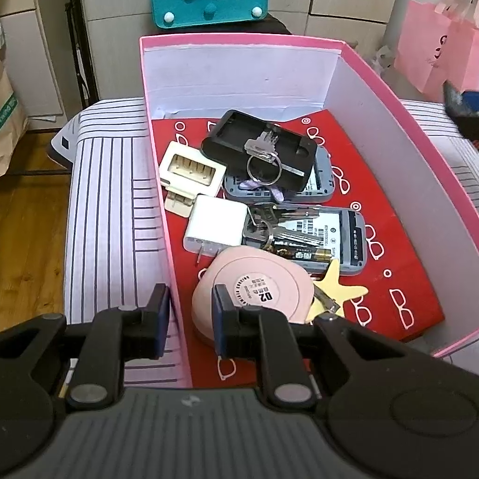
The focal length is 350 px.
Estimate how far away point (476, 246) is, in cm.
17.2
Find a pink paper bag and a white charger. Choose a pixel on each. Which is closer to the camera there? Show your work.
Pink paper bag: at (436, 49), depth: about 72.7 cm
White charger: at (214, 227), depth: about 25.7 cm
Comparison: 25.7 < 72.7
Closer to the camera: white charger
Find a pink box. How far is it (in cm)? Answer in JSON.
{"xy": [436, 166], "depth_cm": 20.8}
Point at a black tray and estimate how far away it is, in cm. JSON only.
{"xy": [231, 133], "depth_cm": 28.6}
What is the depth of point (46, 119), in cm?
126.8
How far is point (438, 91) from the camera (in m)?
0.754
